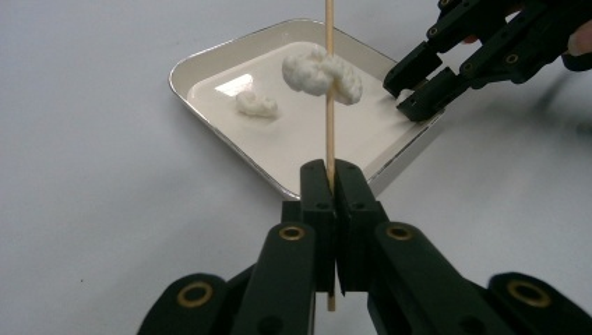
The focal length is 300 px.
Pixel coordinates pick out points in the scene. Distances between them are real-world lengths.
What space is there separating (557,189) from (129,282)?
254 mm

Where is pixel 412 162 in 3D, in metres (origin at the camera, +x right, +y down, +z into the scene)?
(0.075, -0.003, 0.196)

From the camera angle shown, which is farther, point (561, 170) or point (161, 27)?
point (161, 27)

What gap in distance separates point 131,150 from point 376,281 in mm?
162

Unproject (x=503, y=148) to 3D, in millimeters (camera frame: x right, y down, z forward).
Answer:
(148, -14, 215)

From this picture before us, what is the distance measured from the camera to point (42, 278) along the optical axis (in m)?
0.129

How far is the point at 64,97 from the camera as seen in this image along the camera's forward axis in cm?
20.0

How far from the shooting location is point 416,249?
62mm

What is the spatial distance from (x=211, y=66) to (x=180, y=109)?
0.043 m

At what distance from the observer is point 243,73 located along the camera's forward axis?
23.3 centimetres

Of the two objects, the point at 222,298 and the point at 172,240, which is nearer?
the point at 222,298

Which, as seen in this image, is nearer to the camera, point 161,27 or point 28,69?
point 28,69

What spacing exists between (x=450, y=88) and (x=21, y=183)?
0.251 metres

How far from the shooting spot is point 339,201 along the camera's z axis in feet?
0.274

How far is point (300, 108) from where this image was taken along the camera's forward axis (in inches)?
8.45

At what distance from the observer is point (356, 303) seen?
136mm

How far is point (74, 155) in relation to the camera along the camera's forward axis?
0.561 ft
